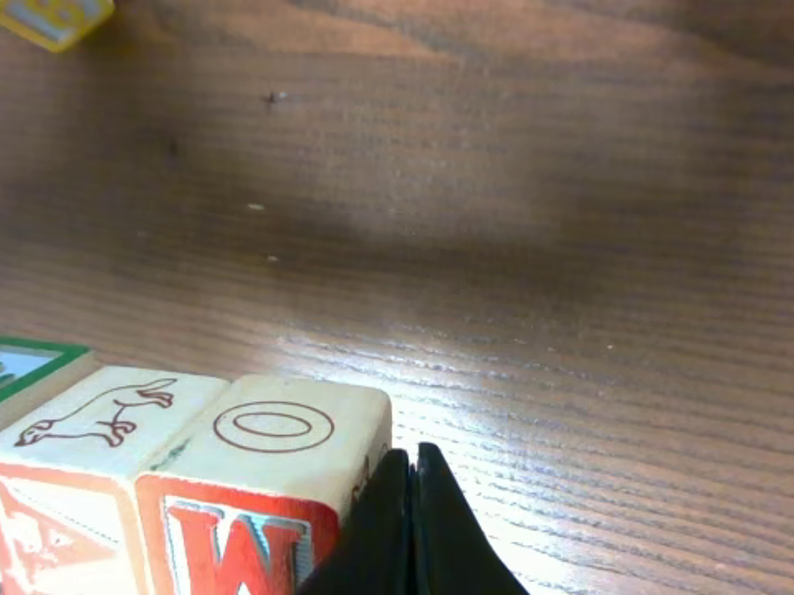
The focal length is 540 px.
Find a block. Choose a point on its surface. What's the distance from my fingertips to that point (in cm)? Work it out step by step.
Where the fingertips would meet: pixel (396, 492), depth ≈ 9.5 cm
Block: pixel (248, 490), depth ≈ 7.4 cm
Ahead = object depth - fingertip depth = 7.4 - 9.5 = -2.1 cm
Right of the fingertips ≈ -2.0 cm
Down from the fingertips ≈ -0.8 cm
Total distance = √(ahead² + right² + down²) = √((-2.1)² + (-2.0)² + (-0.8)²) = 3.0 cm
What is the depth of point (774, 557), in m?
0.14
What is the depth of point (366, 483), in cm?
8.5
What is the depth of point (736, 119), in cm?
14.5
